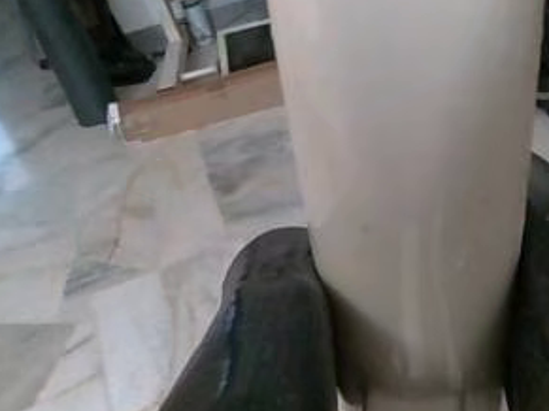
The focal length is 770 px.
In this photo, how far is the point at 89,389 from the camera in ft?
4.197

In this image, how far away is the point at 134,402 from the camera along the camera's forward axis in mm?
1222

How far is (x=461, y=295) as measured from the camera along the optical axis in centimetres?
7.3

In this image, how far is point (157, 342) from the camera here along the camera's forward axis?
1.329 m

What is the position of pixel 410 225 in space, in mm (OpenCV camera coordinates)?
(12, 2, 69)

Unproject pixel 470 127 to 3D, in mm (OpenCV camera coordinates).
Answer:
(17, -7, 65)

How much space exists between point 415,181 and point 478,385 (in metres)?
0.025

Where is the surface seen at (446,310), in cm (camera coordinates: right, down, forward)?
(1.7, 1.0, 7.3)

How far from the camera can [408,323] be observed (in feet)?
0.242

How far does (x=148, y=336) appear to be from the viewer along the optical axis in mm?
1347

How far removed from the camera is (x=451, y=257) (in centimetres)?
7.0

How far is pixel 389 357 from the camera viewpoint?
0.247 feet

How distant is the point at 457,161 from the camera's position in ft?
0.217
